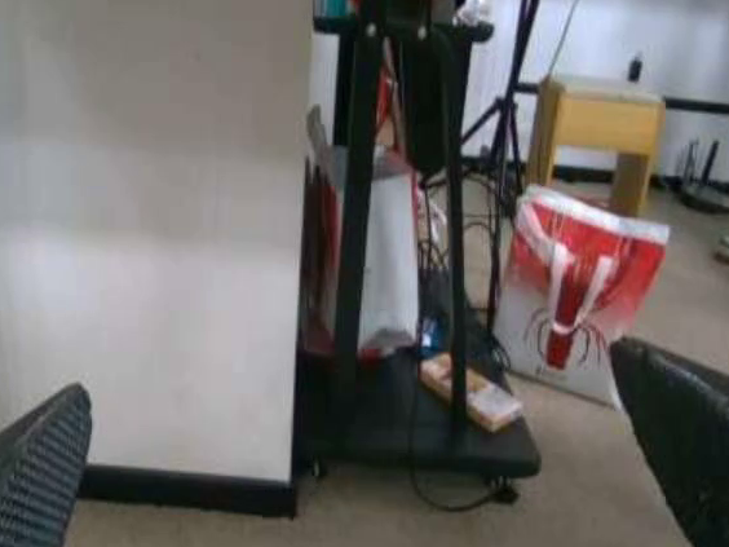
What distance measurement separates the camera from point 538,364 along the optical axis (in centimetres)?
142.7

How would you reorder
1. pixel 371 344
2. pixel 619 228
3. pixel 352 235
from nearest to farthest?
1. pixel 352 235
2. pixel 371 344
3. pixel 619 228

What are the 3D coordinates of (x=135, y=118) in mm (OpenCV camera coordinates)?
(-295, -150, 797)

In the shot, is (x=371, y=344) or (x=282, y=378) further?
(x=371, y=344)

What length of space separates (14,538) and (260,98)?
757 mm

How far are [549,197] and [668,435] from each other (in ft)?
4.433

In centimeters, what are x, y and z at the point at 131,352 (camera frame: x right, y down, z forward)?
(-33.8, 8.7, 88.5)

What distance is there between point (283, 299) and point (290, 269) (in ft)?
0.115

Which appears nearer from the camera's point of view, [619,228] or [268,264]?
[268,264]

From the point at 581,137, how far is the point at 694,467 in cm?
223.1

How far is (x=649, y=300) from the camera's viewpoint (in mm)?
1978

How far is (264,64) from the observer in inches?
31.39

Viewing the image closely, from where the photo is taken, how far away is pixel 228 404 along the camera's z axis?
92.3 centimetres

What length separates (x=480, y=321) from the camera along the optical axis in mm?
1502

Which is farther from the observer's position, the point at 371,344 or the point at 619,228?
the point at 619,228

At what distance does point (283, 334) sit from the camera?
900mm

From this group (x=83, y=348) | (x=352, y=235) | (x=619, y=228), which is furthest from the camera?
(x=619, y=228)

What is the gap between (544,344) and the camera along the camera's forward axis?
1405 mm

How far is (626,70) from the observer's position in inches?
120.09

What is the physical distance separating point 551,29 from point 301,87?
243.3 centimetres

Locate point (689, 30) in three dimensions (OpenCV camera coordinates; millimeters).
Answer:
(1438, -804, 3024)

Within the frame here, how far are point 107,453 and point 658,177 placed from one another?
291.1 cm

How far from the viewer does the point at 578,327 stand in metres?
1.368
